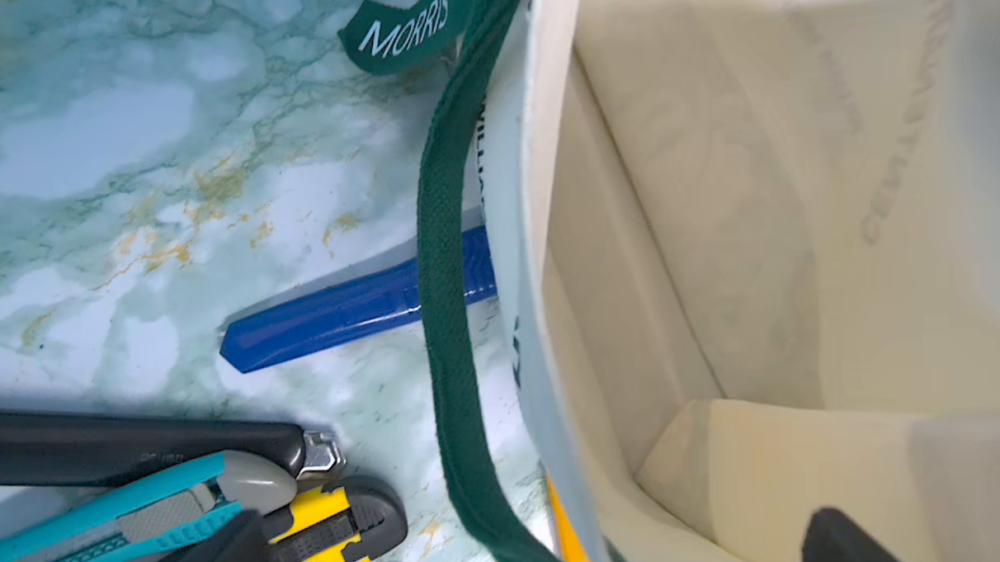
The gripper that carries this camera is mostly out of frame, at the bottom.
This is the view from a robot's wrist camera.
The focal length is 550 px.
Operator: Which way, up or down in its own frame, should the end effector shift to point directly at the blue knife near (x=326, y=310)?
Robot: down
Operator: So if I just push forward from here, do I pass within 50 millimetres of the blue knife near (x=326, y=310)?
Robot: no
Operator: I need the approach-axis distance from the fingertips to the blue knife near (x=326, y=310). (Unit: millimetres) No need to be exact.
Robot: 161 millimetres
